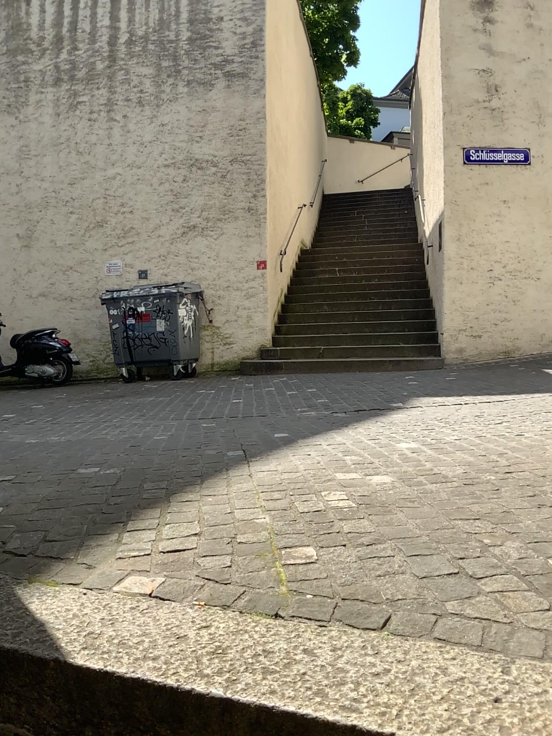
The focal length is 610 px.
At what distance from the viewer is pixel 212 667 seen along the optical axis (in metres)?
1.12

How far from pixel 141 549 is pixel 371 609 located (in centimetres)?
71

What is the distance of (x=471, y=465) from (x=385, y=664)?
148 centimetres

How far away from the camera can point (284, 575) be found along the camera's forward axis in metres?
1.51

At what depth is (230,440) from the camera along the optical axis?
327 cm

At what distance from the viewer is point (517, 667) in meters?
1.08

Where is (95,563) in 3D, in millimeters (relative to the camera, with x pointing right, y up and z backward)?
(-487, -528, -1638)

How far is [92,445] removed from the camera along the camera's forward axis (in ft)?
10.7

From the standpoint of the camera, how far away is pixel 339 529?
1811 millimetres

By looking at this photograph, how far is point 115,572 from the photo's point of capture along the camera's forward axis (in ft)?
5.17

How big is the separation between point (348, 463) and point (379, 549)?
0.96 meters

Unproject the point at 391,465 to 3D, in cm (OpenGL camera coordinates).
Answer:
(47, -41, -253)

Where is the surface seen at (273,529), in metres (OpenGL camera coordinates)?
(-0.01, -0.49, -1.83)

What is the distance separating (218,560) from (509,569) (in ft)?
2.39

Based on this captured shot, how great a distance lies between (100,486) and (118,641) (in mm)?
1219

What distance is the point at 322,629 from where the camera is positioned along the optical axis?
1.25 meters

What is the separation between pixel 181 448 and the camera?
310 cm

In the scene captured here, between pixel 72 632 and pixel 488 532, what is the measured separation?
1.12m
